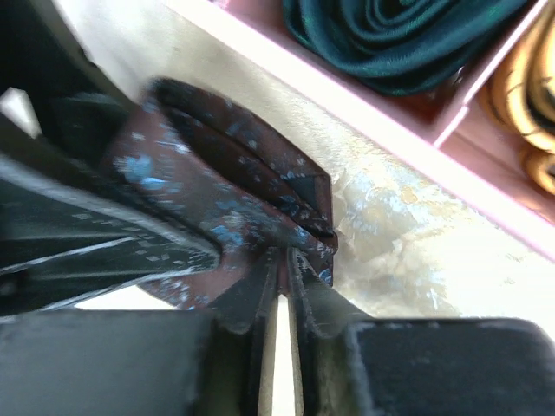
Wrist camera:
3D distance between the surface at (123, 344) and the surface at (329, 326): 48 mm
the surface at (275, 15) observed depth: 92 mm
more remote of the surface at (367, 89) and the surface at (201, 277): The surface at (201, 277)
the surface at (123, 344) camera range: 32 mm
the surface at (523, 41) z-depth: 78 mm
